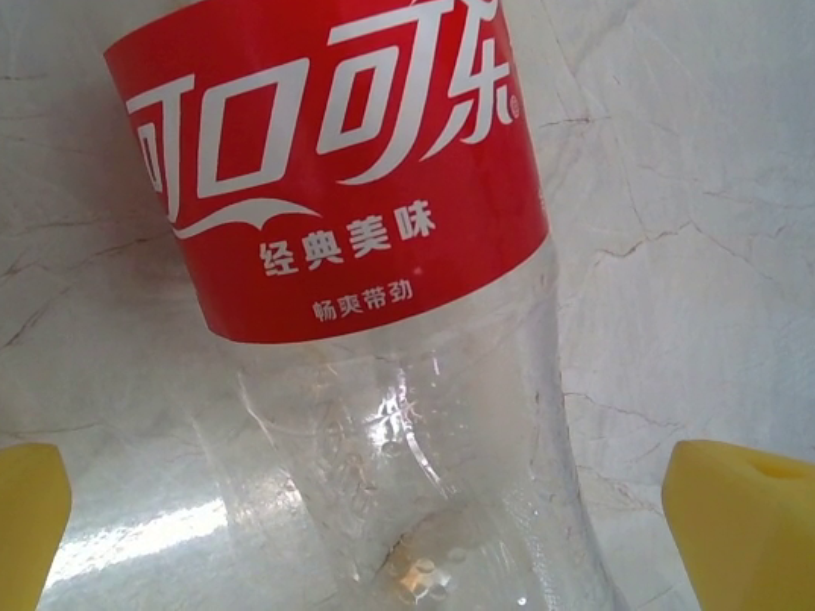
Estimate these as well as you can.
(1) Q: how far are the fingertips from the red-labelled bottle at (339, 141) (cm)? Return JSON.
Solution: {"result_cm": 5.2}
